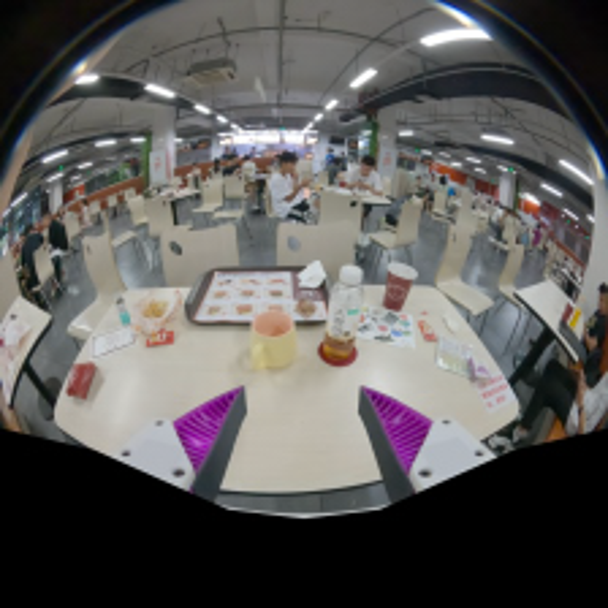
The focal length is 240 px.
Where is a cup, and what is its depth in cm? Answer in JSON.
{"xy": [272, 343], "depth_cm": 44.2}
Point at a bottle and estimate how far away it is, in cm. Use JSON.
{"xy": [346, 297], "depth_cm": 42.0}
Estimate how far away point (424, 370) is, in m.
0.487
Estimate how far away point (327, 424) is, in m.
0.383
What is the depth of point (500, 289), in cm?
151.7
